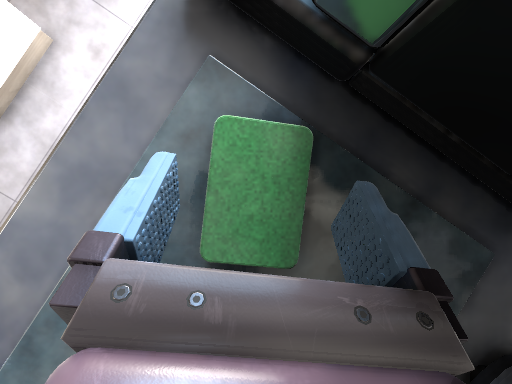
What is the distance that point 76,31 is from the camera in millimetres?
1014

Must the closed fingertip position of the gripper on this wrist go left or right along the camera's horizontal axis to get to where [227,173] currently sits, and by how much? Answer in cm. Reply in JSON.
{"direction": "left", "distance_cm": 2.2}

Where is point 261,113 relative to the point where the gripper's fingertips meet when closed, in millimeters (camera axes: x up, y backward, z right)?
(62, -52, 0)

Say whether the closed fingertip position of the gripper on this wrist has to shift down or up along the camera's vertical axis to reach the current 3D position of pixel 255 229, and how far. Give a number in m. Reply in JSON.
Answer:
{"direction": "down", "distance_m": 0.023}

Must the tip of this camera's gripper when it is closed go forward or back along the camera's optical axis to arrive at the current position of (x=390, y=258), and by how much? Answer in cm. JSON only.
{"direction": "back", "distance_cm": 4.1}

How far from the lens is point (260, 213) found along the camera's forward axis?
15.3 centimetres

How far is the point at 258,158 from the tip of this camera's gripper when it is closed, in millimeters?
31

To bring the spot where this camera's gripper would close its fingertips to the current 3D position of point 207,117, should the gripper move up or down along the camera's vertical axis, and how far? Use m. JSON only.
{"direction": "up", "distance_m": 0.058}

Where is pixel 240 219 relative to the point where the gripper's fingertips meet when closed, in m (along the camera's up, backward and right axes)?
(-0.016, -0.021, -0.014)

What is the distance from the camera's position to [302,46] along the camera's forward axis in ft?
0.573

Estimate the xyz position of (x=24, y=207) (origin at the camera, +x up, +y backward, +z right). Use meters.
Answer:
(-0.011, -0.174, -0.169)

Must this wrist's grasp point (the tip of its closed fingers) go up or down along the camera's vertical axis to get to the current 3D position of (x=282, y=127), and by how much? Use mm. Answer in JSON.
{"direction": "up", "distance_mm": 43}

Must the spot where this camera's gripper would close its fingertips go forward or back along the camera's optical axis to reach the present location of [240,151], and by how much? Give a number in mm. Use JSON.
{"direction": "forward", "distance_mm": 20}

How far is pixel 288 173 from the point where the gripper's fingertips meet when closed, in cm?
3.1

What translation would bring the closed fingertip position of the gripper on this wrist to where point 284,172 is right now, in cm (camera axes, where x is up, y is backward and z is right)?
(1.4, -2.2, 1.5)

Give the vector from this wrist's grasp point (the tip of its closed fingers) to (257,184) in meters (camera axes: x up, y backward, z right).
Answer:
(0.006, -0.021, -0.003)

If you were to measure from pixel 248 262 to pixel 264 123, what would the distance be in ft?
0.294

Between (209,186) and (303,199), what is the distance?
0.200 ft

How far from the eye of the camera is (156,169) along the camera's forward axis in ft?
0.335

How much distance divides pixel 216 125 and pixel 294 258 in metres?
0.099
